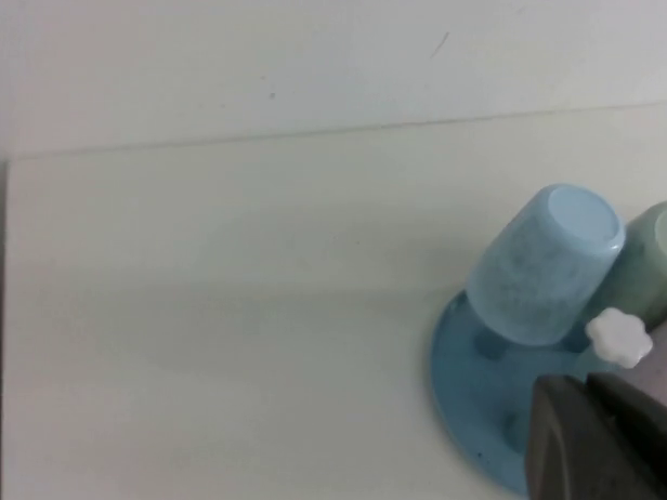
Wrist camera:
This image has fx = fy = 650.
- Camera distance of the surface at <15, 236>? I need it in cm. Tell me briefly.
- 51.4 cm, roughly.
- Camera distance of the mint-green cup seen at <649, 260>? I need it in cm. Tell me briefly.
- 38.8 cm, roughly.
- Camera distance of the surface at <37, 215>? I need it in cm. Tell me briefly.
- 52.8 cm, roughly.
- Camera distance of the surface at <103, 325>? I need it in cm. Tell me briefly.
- 47.8 cm, roughly.
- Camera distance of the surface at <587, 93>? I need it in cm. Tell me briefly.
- 66.5 cm, roughly.
